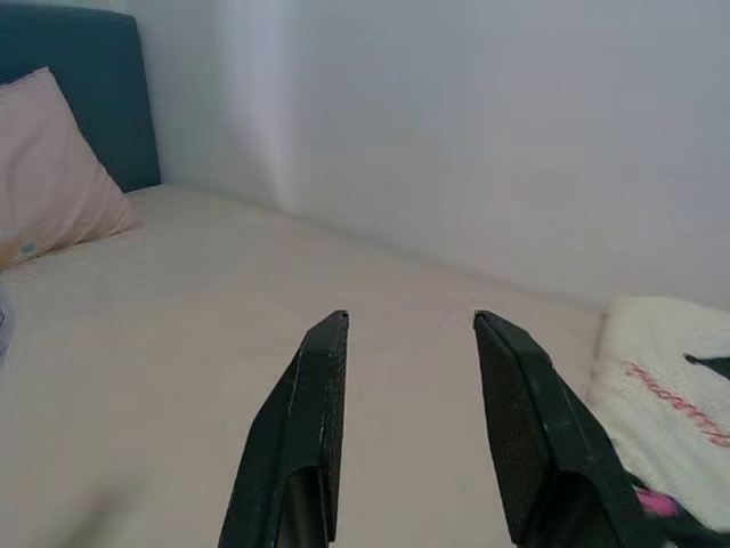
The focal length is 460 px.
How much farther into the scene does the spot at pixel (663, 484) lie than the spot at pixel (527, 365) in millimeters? By about 373 millimetres.
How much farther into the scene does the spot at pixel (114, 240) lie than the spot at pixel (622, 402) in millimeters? By about 454 millimetres.
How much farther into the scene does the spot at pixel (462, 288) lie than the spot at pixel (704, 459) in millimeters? By about 381 millimetres.
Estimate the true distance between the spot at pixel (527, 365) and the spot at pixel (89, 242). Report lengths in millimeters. ~1133 millimetres
